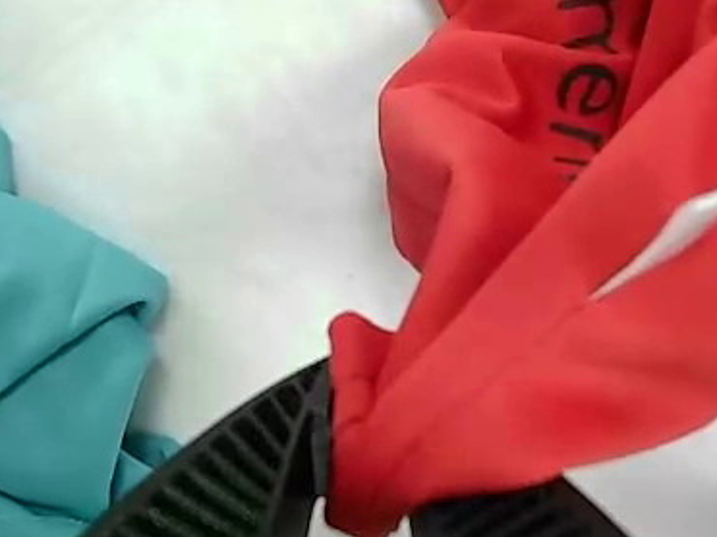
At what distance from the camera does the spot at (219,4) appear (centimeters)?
22.2

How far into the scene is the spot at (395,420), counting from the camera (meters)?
0.113

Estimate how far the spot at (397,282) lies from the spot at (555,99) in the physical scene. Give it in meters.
0.070

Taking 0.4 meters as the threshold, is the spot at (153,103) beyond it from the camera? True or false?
false

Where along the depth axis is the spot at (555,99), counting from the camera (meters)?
0.177

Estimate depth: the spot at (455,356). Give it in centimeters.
11.4

